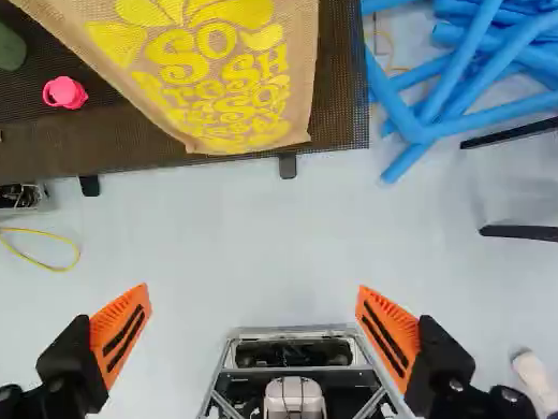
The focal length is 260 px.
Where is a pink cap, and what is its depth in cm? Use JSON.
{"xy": [64, 92], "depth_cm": 44.0}
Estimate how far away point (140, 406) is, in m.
1.26
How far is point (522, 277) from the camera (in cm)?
103.0
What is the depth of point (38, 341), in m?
1.28
